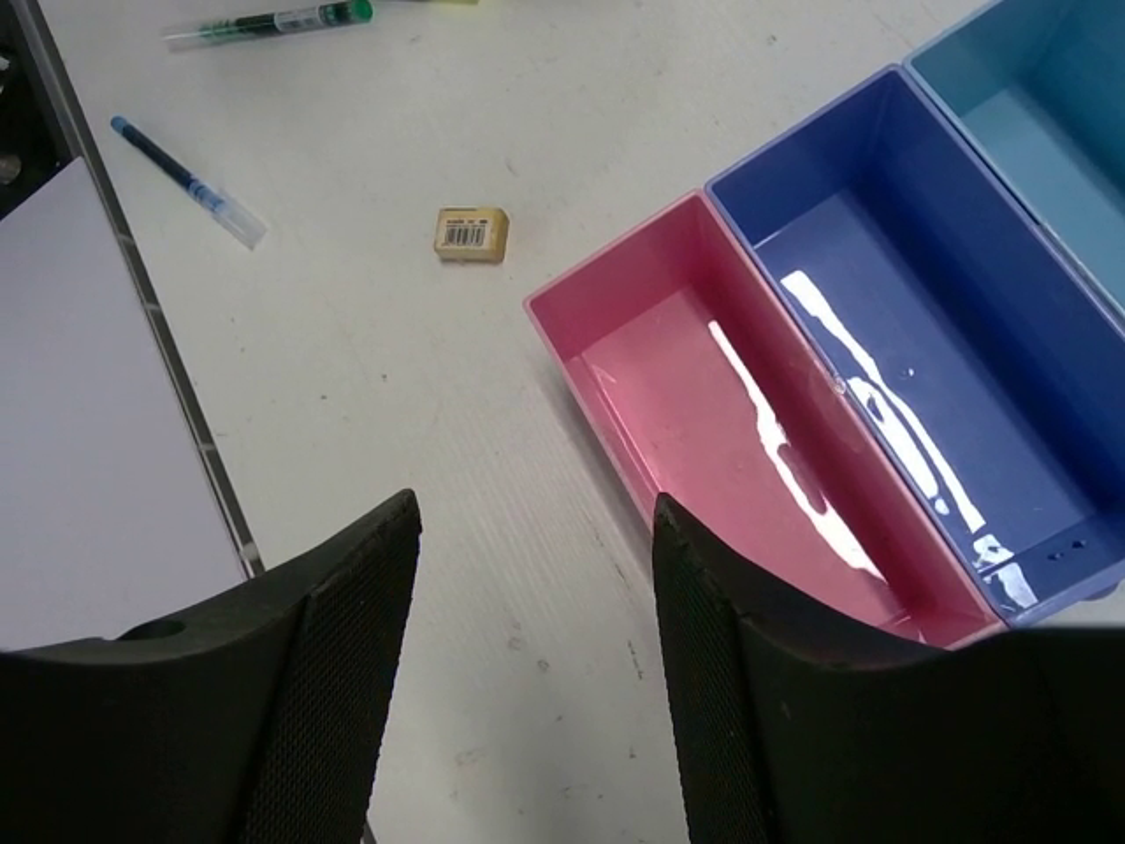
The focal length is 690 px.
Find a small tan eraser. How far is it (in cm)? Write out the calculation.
Location: (470, 232)
Edges: (437, 233), (507, 236)
Size in the image = sqrt((507 - 437)^2 + (236 - 233)^2) = 70 px
True size: about 3.4 cm
Depth = focal length * true size / size in the image = 690 * 3.4 / 70 = 33.5 cm
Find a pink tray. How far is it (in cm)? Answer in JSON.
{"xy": [705, 394], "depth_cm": 29.1}
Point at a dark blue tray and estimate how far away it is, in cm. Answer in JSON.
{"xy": [978, 359], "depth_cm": 26.3}
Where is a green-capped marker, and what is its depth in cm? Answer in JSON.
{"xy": [268, 25], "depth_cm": 39.6}
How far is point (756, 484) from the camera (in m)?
0.279
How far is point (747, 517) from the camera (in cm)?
27.8
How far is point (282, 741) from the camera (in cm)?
7.9
